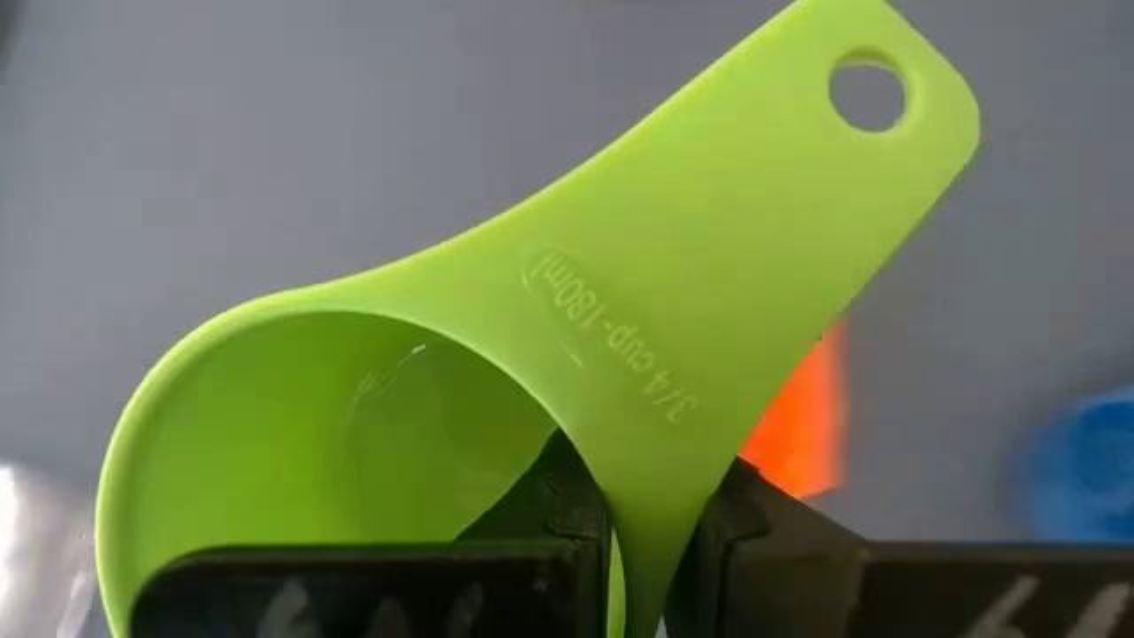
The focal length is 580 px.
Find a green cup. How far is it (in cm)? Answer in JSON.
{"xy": [341, 419], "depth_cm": 11.9}
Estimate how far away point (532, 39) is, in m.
0.257
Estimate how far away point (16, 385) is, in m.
0.281
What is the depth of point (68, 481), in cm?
27.1
